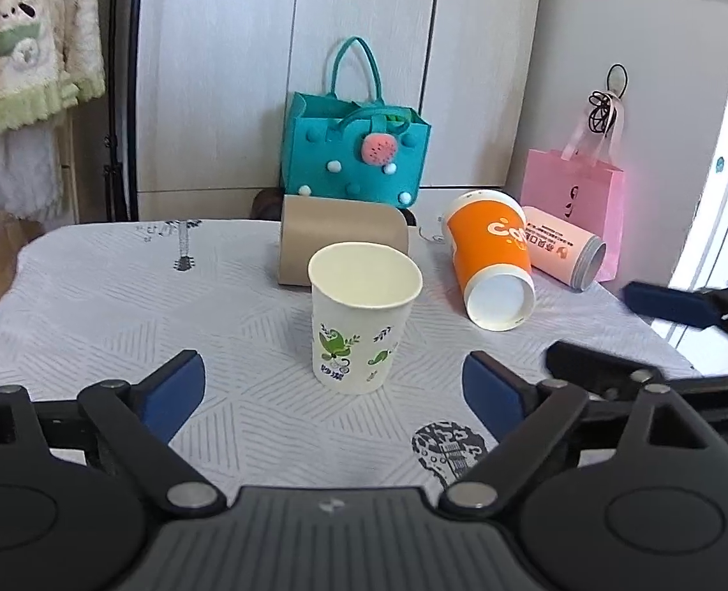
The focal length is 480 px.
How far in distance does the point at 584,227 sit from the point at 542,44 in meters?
0.58

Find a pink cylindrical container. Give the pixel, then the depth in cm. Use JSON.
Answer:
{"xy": [566, 248], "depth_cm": 46.4}

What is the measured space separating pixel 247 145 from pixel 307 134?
212mm

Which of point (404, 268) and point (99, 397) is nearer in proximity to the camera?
point (99, 397)

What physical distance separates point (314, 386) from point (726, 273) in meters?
1.07

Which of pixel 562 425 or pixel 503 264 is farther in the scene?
pixel 503 264

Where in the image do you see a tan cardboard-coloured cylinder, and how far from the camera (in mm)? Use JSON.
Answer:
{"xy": [335, 220], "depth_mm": 366}

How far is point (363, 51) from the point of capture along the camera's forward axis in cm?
97.9

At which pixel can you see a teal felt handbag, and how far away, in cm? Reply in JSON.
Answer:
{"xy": [355, 159], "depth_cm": 91.9}

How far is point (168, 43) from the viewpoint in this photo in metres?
0.81

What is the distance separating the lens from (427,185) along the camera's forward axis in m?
1.26

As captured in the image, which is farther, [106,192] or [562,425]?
[106,192]

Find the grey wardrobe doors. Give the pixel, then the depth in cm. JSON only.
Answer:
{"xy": [355, 12], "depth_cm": 93.2}

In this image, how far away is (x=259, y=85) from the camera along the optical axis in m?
0.94

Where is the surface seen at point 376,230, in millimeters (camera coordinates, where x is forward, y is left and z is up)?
(375, -10, 51)

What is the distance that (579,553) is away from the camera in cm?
4.8

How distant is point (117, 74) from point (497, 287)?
1048mm

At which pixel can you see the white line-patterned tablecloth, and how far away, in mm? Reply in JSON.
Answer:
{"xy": [132, 312], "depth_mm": 328}

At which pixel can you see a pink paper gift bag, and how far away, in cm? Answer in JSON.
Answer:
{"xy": [575, 190], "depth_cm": 103.0}

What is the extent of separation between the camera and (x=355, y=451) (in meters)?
0.26

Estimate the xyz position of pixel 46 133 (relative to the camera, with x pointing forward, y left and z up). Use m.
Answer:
(0.786, 0.655, 0.324)

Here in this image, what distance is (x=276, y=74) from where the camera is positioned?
0.94 meters

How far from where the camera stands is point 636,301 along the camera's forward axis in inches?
8.40
